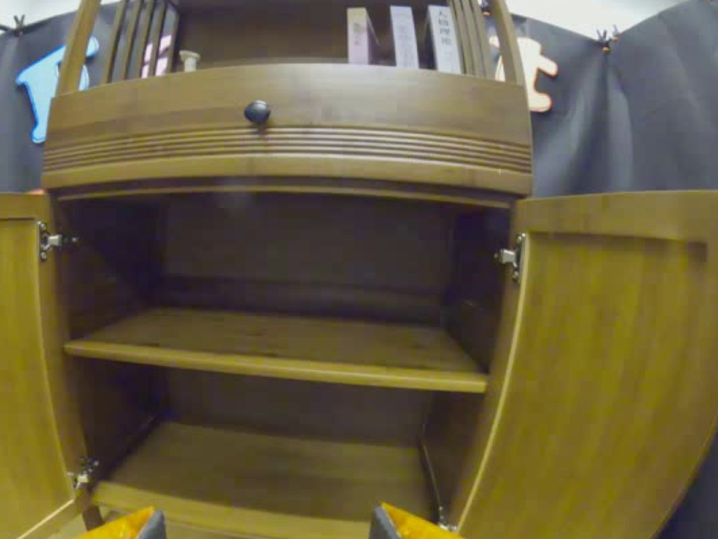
Range to the dark wooden shoe cabinet at 289,141? Report lengths in inches.
Answer:
16.3
Distance of the spot at pixel 617,492 from the lens? Report lengths in inches.
Answer:
8.5
Along the viewing direction, how far away is the spot at pixel 99,45? Report lengths in inches.
Answer:
22.7
How far does the camera sit from the spot at pixel 271,491? Report lengths in inches.
Answer:
22.3
Depth comparison between the spot at pixel 222,299 and the spot at pixel 358,503: which is farther?
Answer:
spot at pixel 222,299
